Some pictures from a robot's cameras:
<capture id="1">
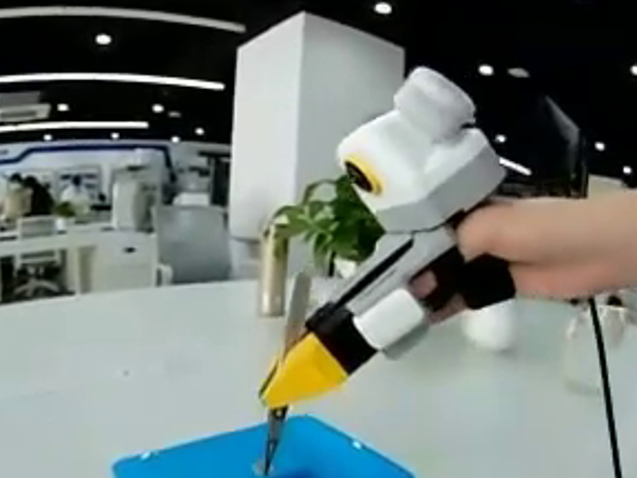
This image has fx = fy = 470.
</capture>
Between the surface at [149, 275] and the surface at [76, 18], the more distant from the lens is the surface at [76, 18].
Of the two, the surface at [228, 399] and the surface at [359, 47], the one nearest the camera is the surface at [228, 399].
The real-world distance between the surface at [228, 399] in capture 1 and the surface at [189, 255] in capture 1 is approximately 2.24 m.
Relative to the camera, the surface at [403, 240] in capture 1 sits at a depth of 0.28 m.
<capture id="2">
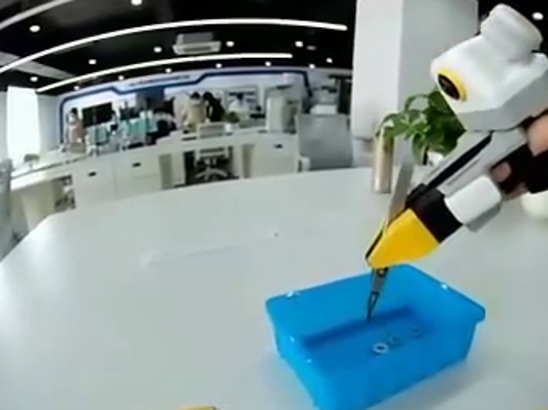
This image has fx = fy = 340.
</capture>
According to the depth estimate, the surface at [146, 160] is 2.44 m from the camera.
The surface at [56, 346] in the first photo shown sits 0.63 m from the camera.
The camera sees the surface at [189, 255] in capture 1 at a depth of 2.64 m.
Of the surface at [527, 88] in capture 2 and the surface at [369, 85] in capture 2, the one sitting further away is the surface at [369, 85] in capture 2.
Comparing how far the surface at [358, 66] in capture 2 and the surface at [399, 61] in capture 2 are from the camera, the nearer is the surface at [399, 61] in capture 2.
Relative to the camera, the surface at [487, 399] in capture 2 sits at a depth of 0.20 m.
